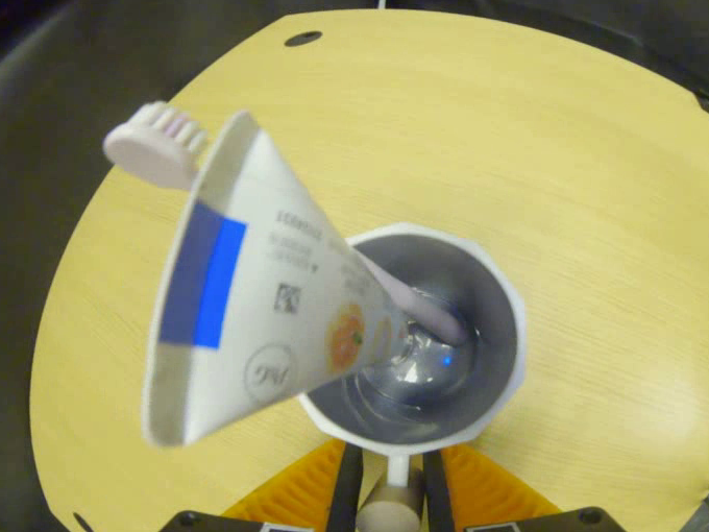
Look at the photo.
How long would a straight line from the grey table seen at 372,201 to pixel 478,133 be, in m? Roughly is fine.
I don't see any grey table in this image.
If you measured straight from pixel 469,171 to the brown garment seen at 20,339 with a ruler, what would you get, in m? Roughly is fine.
I can't spot any brown garment.
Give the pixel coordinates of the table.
579,160
